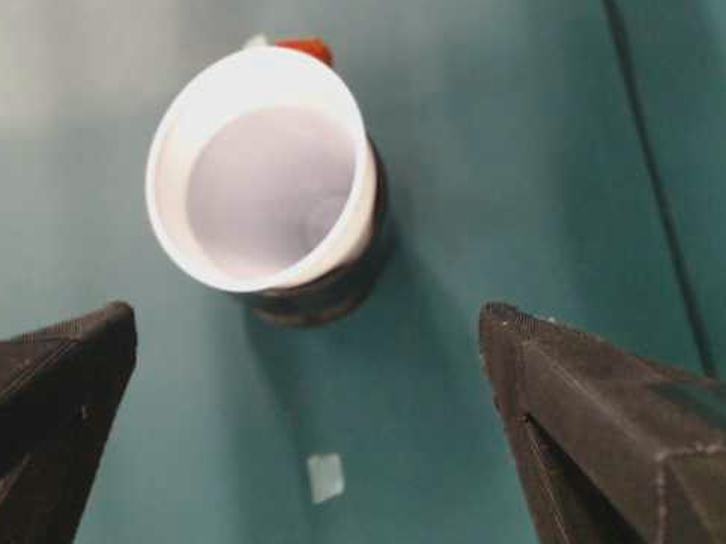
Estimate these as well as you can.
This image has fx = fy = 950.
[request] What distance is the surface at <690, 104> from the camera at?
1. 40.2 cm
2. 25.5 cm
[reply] 1. 40.2 cm
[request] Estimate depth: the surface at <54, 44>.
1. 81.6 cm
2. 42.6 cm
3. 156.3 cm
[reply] 2. 42.6 cm
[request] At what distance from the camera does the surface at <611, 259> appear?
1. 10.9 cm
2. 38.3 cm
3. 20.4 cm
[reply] 2. 38.3 cm
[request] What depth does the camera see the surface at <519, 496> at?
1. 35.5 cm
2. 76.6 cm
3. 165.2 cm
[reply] 1. 35.5 cm
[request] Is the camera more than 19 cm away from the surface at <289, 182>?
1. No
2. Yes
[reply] 2. Yes
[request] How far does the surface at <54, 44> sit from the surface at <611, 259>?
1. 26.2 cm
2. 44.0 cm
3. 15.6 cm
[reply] 1. 26.2 cm
